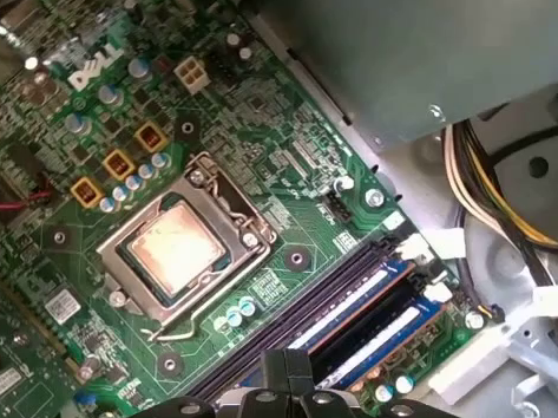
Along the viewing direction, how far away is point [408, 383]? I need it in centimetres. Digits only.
20.4
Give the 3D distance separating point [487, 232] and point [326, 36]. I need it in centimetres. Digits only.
12.1
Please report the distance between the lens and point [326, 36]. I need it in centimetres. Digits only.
17.4
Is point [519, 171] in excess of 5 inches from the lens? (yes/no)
Yes.
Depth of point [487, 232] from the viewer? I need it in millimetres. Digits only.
226
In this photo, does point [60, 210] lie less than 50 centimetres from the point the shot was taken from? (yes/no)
Yes.
